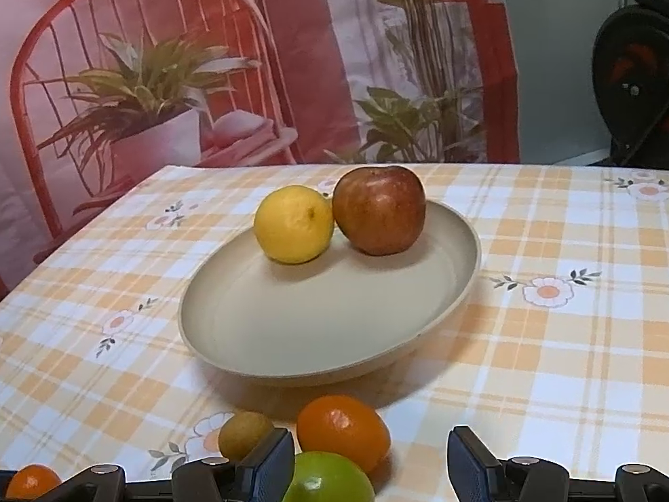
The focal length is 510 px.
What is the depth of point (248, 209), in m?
0.483
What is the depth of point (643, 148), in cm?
121.2
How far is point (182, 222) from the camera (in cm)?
49.6
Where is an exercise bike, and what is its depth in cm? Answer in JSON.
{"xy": [667, 51], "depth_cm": 94.4}
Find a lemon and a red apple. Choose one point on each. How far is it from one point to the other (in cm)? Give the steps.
Lemon: at (294, 219), depth ≈ 33.7 cm
Red apple: at (377, 201), depth ≈ 32.4 cm
Gap across the image ≈ 5.7 cm
Depth gap = 33.7 - 32.4 = 1.3 cm
Straight-line distance = √(gap across the image² + depth gap²) = √(5.7² + 1.3²) = 5.8 cm
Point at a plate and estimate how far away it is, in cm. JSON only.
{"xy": [335, 317], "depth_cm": 31.5}
